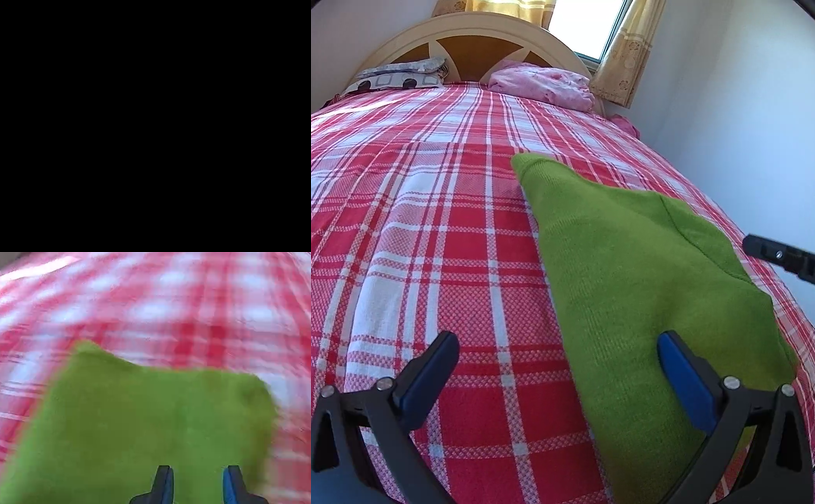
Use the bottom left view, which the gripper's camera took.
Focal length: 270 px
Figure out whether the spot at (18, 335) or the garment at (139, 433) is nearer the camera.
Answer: garment at (139, 433)
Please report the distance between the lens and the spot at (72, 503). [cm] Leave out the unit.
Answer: 16.2
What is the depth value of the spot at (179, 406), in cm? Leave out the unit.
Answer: 22.0
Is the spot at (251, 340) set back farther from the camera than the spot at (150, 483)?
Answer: Yes.
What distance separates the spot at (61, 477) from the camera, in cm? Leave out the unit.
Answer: 17.3
